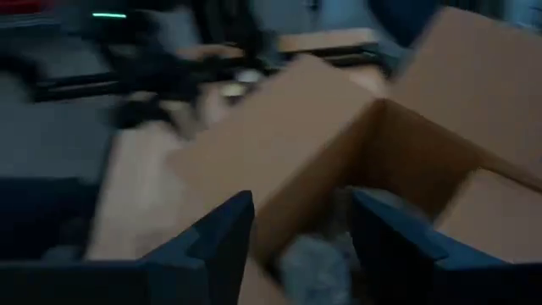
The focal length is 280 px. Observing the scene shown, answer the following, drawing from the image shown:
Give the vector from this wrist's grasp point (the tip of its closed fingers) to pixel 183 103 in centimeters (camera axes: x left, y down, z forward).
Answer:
(14.1, -9.2, 29.3)

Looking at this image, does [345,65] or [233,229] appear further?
[345,65]

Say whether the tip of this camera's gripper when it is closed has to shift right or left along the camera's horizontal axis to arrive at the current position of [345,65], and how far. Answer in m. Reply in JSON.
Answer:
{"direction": "right", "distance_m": 0.213}

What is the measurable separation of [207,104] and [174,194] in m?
0.281

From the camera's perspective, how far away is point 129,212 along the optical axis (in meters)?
0.574

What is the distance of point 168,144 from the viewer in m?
0.683

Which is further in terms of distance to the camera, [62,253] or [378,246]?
[62,253]

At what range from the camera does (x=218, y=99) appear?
772mm

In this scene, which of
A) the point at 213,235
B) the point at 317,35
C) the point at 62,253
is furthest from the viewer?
the point at 317,35

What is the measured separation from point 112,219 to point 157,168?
0.142 metres

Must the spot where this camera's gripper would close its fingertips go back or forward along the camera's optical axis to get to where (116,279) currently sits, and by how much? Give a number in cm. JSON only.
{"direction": "back", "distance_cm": 7.5}

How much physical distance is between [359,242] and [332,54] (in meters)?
0.853

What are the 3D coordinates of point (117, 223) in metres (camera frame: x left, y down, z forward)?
(0.319, 0.143, 0.560)

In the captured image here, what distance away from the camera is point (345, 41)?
0.889 m

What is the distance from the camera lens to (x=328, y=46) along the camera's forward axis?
0.878 m

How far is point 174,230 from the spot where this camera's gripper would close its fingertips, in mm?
505

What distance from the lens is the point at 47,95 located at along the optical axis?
778mm

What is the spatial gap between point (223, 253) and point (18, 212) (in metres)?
0.733

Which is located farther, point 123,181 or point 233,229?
point 123,181

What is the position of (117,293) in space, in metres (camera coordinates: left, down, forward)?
(0.020, 0.018, 0.035)

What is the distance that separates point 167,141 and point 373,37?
2.369 ft

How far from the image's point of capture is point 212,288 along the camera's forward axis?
0.189 feet

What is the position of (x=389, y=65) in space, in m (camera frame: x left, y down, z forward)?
(-0.350, -0.264, 0.818)

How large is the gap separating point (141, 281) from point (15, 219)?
0.743m

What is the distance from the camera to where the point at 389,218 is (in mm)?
79

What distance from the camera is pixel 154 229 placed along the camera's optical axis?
1.810 ft

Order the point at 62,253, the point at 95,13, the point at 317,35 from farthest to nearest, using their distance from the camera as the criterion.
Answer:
the point at 317,35
the point at 62,253
the point at 95,13
